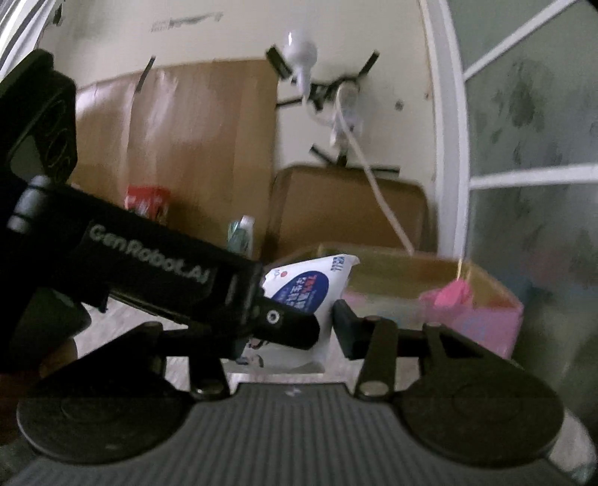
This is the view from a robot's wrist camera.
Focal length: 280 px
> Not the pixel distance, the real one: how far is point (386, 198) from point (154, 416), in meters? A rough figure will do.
around 0.57 m
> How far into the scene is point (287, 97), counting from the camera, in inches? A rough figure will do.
around 23 in
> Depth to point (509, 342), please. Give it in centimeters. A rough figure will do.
around 20 cm
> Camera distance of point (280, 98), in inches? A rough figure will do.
around 23 in
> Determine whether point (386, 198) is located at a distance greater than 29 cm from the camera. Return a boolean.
true
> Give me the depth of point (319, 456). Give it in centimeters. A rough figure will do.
around 4 cm
